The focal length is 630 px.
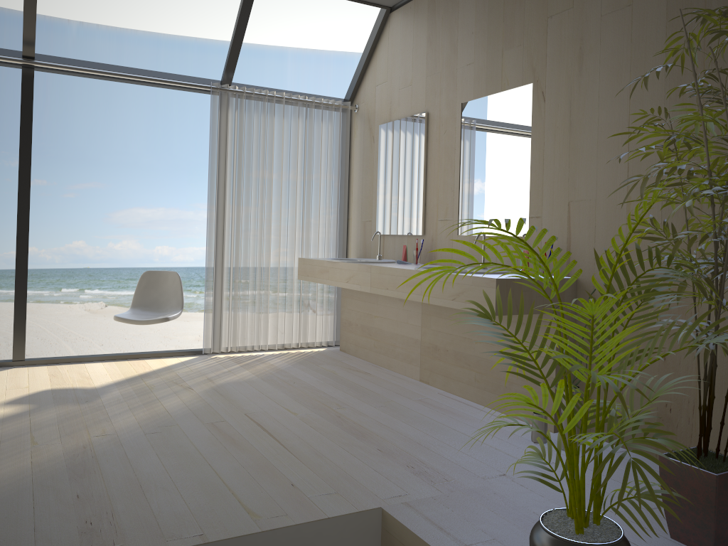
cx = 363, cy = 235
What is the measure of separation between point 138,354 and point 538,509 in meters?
3.34

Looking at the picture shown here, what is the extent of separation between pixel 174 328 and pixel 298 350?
33.5ft

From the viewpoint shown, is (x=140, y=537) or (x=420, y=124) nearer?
(x=140, y=537)

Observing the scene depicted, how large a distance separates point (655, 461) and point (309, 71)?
1479cm

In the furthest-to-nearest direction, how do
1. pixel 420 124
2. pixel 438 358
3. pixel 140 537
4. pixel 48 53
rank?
1. pixel 48 53
2. pixel 420 124
3. pixel 438 358
4. pixel 140 537

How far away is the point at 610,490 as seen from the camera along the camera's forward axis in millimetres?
2422

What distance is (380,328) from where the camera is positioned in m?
4.67

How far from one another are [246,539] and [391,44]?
3.87 meters

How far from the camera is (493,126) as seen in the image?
3.83 metres

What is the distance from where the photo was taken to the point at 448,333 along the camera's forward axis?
12.9ft

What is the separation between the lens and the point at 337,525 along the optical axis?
6.98 feet

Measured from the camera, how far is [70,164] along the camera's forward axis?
13.8m

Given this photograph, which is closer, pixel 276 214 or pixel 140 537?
pixel 140 537

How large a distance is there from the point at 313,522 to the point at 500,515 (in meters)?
0.64

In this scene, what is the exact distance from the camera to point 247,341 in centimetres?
499

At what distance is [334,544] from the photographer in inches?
83.5

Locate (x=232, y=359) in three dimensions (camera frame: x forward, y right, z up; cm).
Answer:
(476, -100, -94)

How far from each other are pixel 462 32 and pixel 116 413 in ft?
10.1

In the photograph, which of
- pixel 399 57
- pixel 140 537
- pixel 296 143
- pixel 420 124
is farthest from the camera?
pixel 296 143

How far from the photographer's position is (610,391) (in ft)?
9.87

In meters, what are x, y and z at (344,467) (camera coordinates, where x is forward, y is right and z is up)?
(2.59, -0.08, -0.95)

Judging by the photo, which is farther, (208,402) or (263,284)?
(263,284)

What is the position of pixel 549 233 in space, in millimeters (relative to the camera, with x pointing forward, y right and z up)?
(3387, 997, 9)
